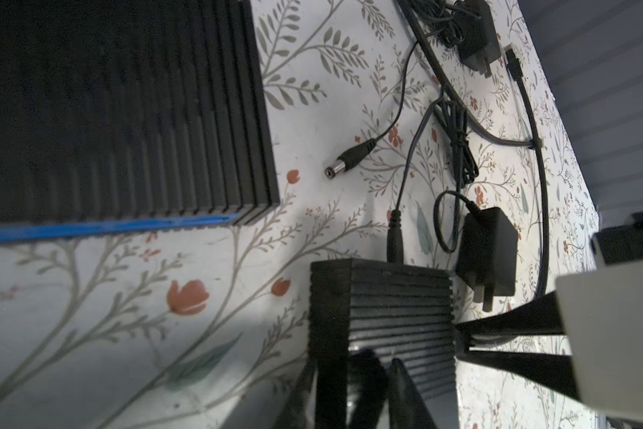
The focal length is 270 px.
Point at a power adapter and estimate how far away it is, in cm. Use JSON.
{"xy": [486, 266], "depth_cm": 17.7}
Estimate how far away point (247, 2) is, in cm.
8.6
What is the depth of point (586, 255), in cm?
43.6
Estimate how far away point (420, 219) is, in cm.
17.1
